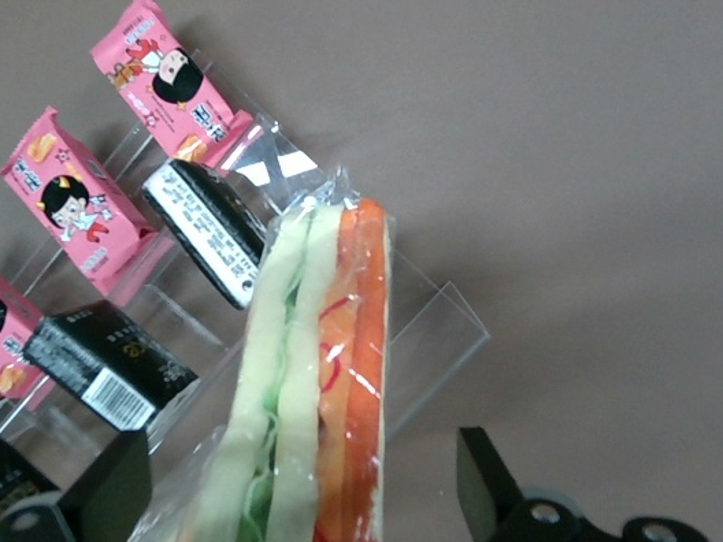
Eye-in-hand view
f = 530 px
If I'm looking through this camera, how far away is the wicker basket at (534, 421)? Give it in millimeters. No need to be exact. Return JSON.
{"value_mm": null}
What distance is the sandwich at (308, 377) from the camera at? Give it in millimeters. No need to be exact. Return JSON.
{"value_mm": 171}
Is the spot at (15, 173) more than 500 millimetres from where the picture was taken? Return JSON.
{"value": false}
